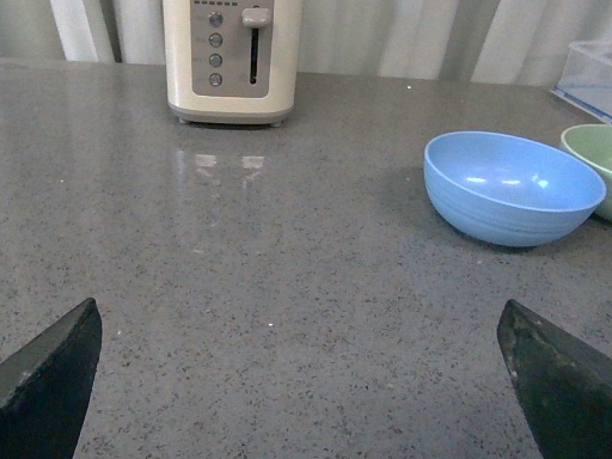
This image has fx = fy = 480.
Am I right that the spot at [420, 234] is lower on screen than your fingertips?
no
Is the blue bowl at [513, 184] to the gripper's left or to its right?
right
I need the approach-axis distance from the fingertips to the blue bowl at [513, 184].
31.3 cm
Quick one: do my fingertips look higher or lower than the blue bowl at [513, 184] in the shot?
lower
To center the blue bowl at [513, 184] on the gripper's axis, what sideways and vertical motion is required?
23.3 cm right, then 12.3 cm down
